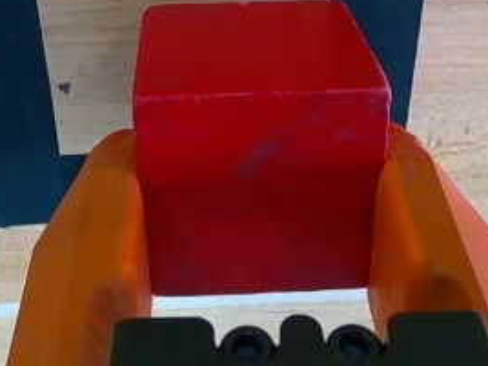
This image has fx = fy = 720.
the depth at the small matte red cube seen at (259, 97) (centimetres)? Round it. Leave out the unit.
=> 11
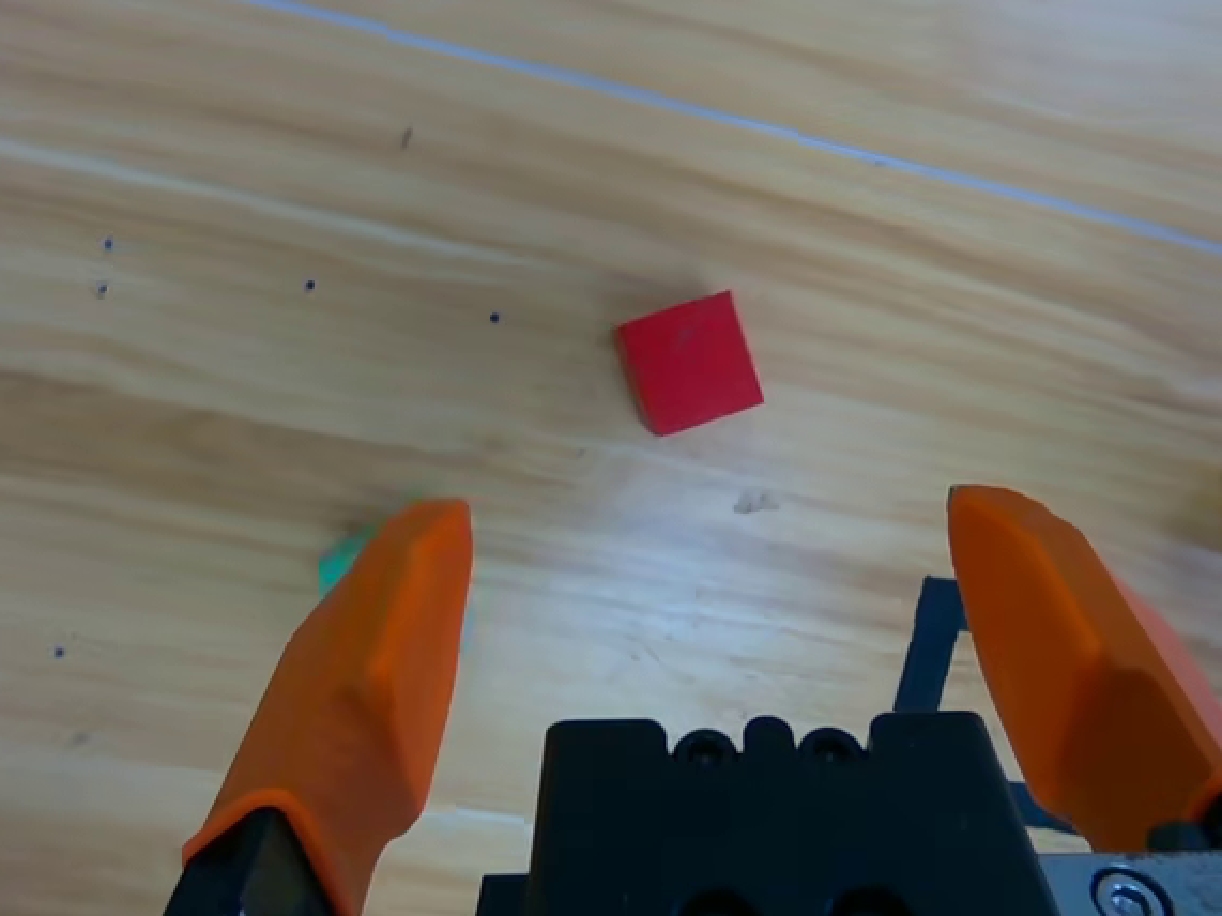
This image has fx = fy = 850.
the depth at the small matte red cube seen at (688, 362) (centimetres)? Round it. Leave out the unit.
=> 28
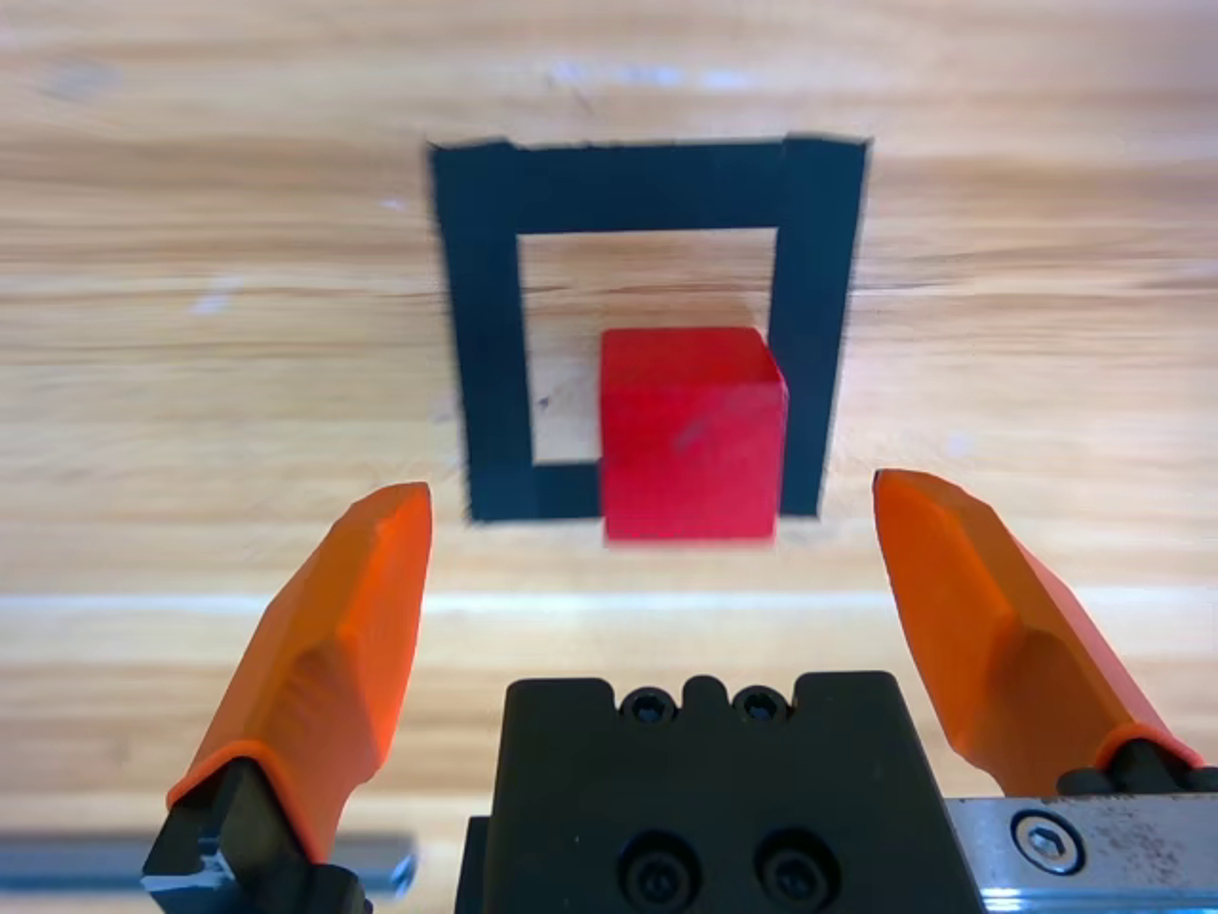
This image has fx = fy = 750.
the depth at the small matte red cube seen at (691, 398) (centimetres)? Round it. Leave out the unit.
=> 16
